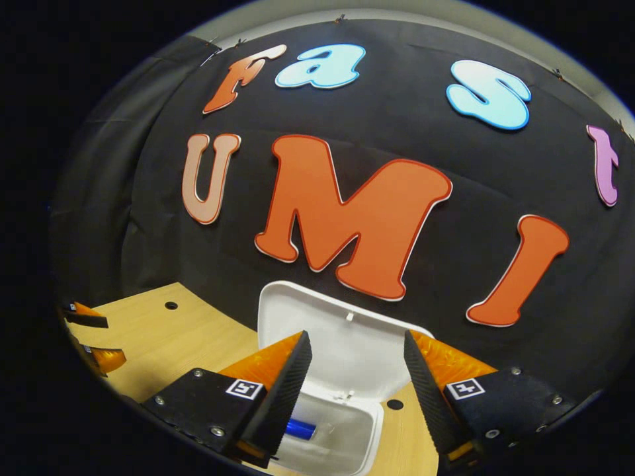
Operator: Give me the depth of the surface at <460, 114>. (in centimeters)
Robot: 24.6 cm
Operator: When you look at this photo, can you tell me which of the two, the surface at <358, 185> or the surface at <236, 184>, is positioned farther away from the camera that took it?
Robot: the surface at <236, 184>
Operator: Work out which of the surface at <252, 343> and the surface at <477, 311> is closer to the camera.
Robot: the surface at <477, 311>
